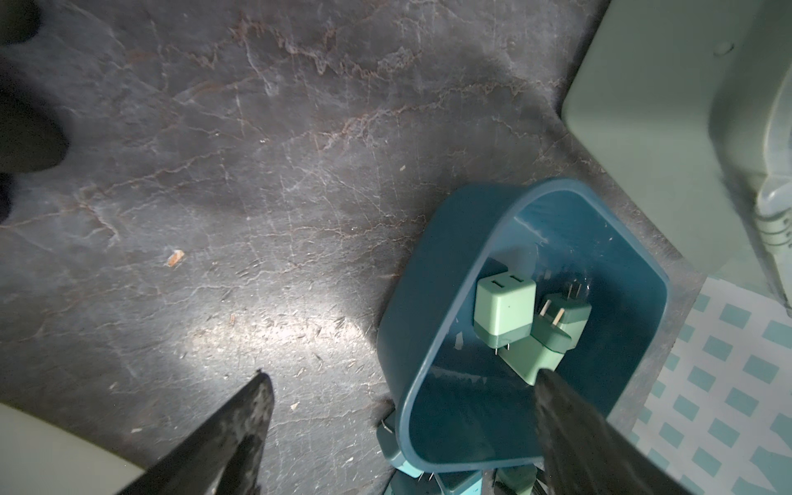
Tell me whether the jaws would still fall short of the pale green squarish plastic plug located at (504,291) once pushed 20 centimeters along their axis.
No.
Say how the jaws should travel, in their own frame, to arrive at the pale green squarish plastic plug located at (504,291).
The gripper should go 7.5 centimeters to the right, 3.1 centimeters down and 10.0 centimeters forward.
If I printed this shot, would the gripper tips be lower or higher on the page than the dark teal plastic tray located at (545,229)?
In the shot, the gripper tips appear lower than the dark teal plastic tray located at (545,229).
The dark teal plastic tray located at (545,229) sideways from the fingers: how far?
11.8 centimeters to the right, more or less.
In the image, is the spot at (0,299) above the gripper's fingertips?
Yes.
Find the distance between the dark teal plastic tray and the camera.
Somewhere near 22.4 centimeters.
